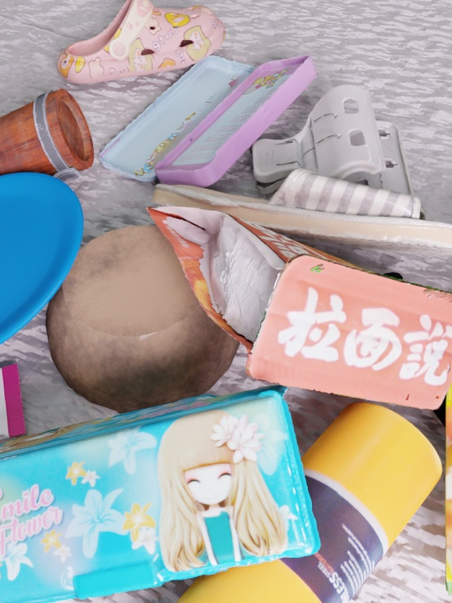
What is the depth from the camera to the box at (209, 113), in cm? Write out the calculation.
Opposite edges: (100, 159), (314, 65)
Actual size parallel to the image plane ≈ 24.1 cm
Size in the image = √((314 − 100)² + (159 − 65)²) = 234 px
Focal length ≈ 770 px
Depth = focal length × actual size / size in the image = 770 × 24.1 / 234 = 79.3 cm
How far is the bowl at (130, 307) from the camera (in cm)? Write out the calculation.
Opposite edges: (90, 240), (196, 396)
Actual size parallel to the image plane ≈ 15.2 cm
Size in the image = √((196 − 90)² + (396 − 240)²) = 189 px
Depth = focal length × actual size / size in the image = 770 × 15.2 / 189 = 61.9 cm
